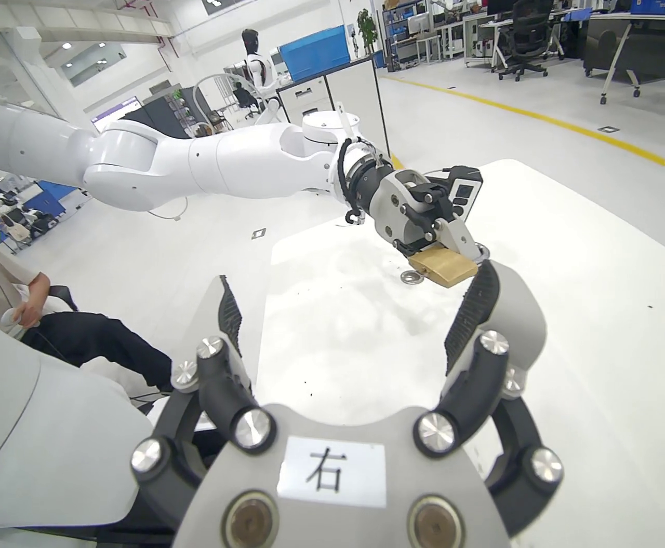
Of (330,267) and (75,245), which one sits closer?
(330,267)

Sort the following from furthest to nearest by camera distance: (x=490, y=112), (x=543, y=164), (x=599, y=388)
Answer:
(x=490, y=112) → (x=543, y=164) → (x=599, y=388)

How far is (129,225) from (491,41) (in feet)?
21.538

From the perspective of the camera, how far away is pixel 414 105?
12.666ft

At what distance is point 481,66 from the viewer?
454.5 centimetres

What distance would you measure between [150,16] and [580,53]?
804.5cm

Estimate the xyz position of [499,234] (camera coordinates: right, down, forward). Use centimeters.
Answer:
(26.4, -4.2, 40.5)

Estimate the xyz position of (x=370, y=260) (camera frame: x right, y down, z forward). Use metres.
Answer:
(0.060, 0.000, 0.461)

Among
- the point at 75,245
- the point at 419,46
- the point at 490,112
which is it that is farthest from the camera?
the point at 419,46

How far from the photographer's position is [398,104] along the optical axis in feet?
13.589

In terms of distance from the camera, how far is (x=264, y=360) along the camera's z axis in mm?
379

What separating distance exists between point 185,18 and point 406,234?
7.529 m

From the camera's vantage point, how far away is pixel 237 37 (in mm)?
5073

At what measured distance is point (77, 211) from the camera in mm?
4632

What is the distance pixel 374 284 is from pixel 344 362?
139 mm

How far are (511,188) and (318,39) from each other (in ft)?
6.740

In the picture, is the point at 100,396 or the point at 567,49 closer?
the point at 100,396

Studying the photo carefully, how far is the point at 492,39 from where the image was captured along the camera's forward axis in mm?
3969

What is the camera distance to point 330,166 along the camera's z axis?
31.0 cm

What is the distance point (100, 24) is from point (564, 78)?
295.80 inches

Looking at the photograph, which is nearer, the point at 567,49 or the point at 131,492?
the point at 131,492

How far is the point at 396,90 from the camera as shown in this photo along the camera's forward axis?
4.883 metres

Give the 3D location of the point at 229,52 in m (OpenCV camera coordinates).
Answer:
(-2.413, -4.576, 5.181)
